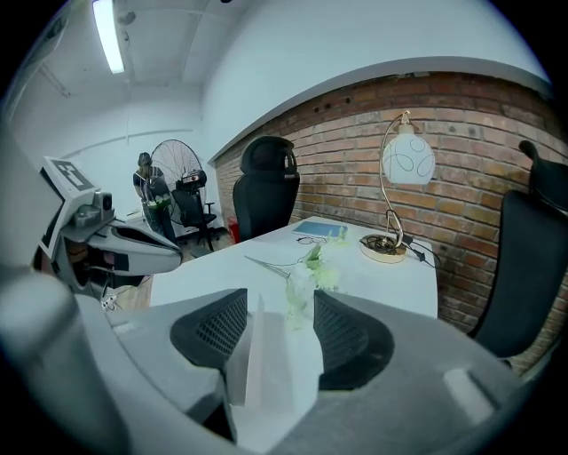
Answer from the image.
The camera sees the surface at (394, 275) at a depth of 27.7 centimetres.
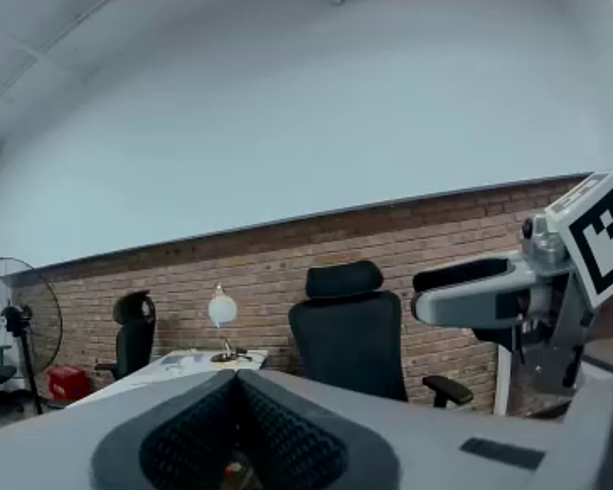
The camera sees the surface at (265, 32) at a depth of 131.7 centimetres.
